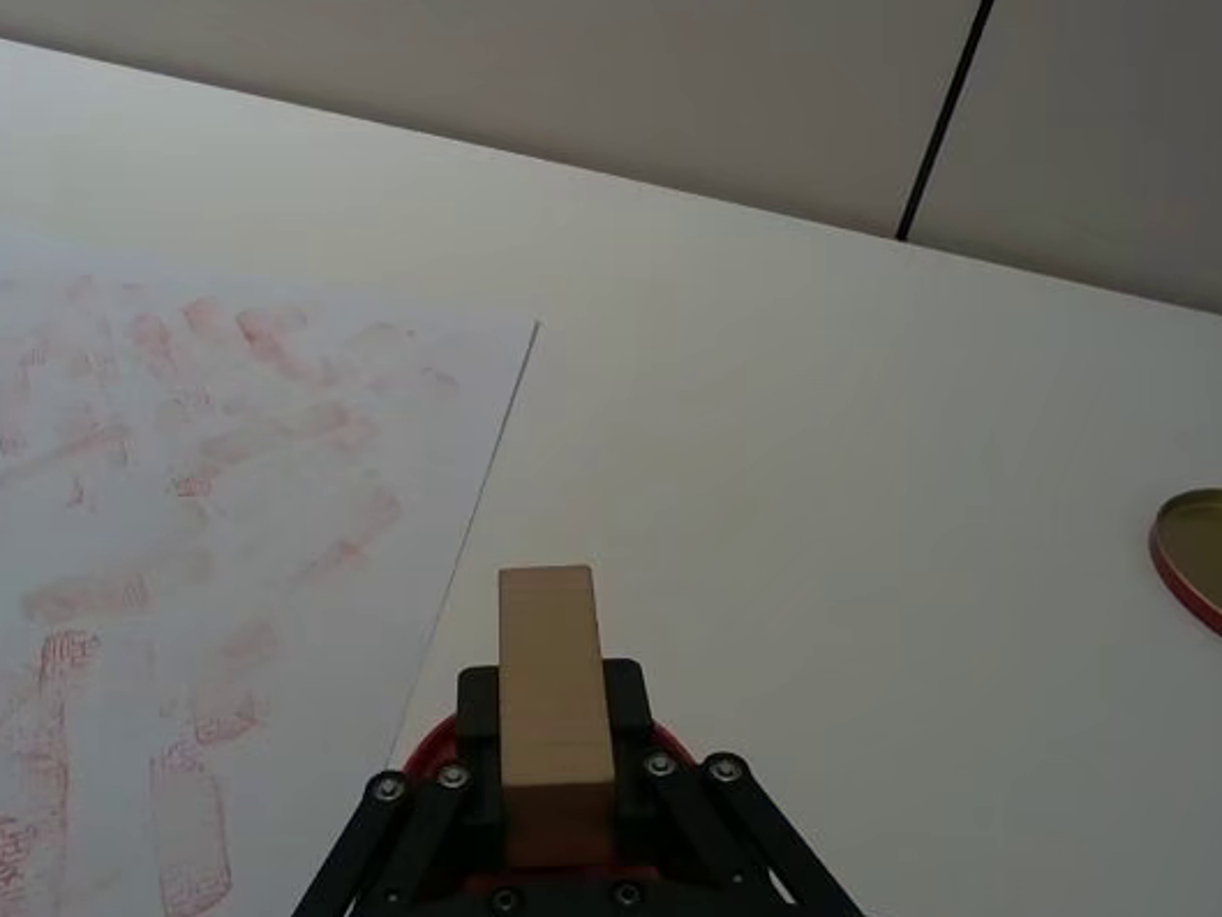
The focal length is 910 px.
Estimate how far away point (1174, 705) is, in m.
0.210
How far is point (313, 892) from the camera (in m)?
0.123
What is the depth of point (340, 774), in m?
0.183
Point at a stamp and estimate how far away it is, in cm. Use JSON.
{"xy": [550, 694], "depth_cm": 15.6}
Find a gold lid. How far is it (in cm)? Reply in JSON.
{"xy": [1220, 564], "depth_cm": 24.0}
